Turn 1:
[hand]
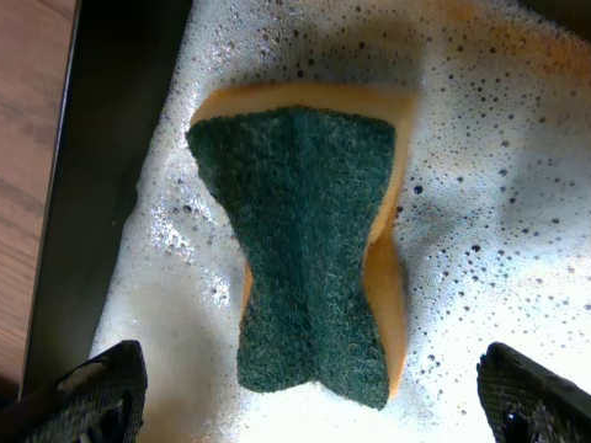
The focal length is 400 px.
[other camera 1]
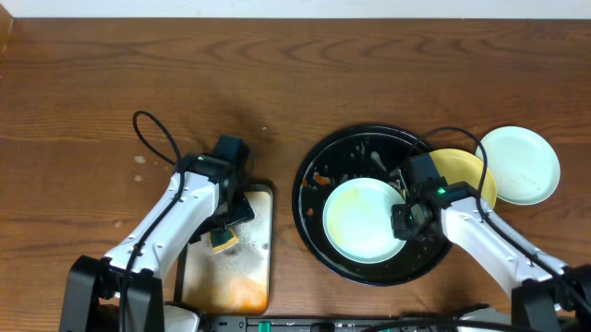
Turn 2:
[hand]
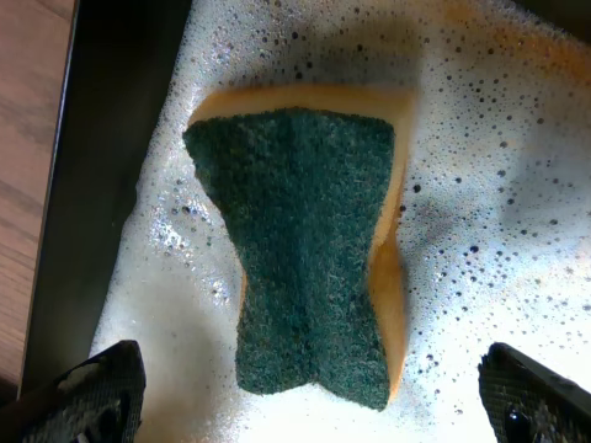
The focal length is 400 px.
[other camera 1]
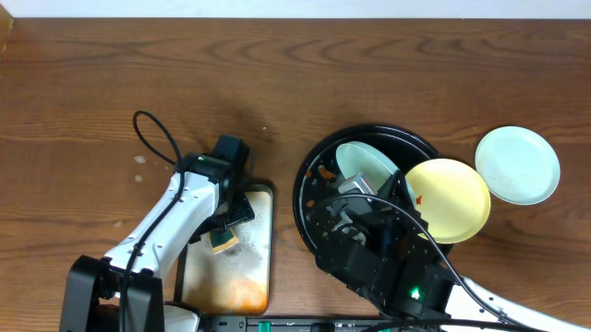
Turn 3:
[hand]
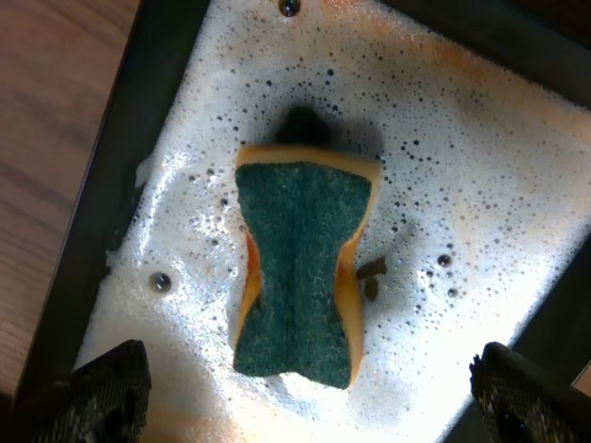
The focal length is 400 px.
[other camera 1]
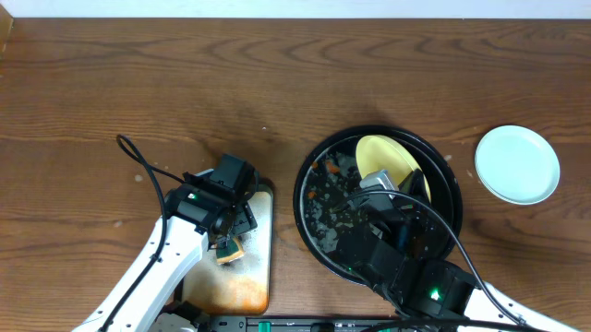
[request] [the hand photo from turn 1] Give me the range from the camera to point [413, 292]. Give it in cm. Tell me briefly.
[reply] Maybe 13.2cm.
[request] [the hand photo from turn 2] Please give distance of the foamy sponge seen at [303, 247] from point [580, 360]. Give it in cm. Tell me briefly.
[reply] They're about 10.1cm apart.
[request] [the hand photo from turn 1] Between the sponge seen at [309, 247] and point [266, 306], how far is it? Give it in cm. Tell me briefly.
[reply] Estimated: 2.4cm.
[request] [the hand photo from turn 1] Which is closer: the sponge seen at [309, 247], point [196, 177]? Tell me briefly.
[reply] The sponge seen at [309, 247] is the nearer one.
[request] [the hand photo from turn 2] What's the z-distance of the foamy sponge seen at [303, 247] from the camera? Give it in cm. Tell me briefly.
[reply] 10.6cm, roughly.
